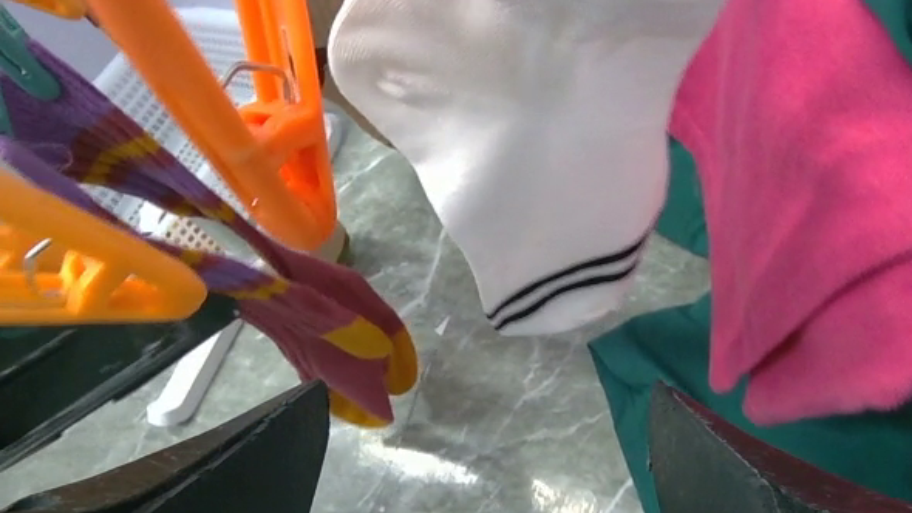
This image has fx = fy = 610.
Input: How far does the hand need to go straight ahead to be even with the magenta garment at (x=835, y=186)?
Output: About 0.067 meters along the axis.
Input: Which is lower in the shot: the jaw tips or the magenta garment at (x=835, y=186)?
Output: In the shot, the jaw tips appear lower than the magenta garment at (x=835, y=186).
